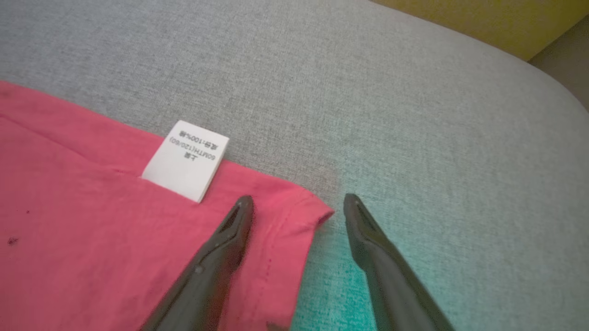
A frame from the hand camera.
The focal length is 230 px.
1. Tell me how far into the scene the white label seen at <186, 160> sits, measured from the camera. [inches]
Its depth is about 3.9 in.
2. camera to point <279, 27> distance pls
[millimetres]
Approximately 154 mm.
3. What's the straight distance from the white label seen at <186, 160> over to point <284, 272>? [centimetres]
About 6.3 cm apart.
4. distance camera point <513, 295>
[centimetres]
I'd say 11.5 cm.
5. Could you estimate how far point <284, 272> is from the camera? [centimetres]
The camera is 8.6 cm from point <284, 272>.
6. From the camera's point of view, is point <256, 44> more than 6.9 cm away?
yes
